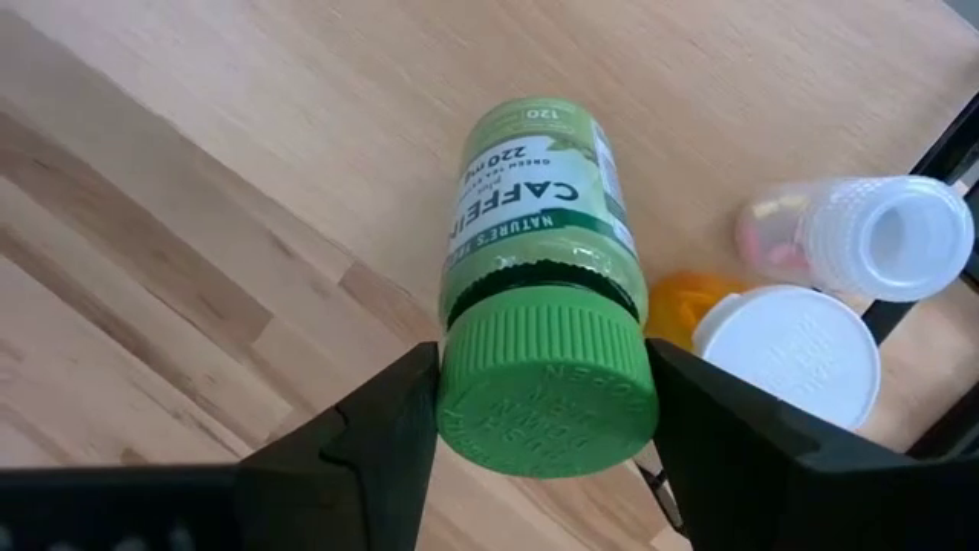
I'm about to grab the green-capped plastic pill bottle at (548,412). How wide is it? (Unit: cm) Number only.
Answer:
4.3
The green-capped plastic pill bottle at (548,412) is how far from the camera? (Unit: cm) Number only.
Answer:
8.8
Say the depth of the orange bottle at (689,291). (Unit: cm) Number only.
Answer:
17.4
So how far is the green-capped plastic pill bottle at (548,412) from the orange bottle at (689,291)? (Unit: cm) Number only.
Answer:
10.6
